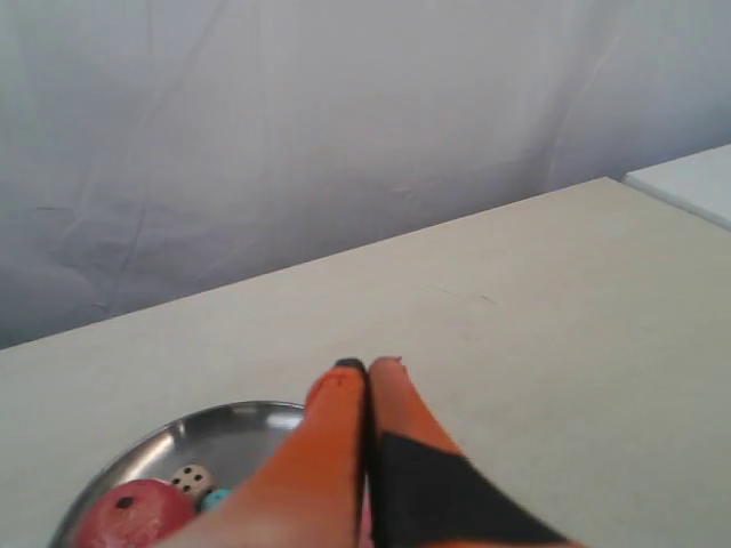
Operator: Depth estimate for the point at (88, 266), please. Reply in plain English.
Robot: The depth is 69.7 centimetres.
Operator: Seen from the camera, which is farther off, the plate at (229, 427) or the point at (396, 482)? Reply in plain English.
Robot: The plate at (229, 427), I'd say.
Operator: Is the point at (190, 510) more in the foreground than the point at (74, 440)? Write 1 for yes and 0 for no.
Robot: 1
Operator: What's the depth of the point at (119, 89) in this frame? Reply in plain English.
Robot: The point at (119, 89) sits about 60.2 centimetres away.
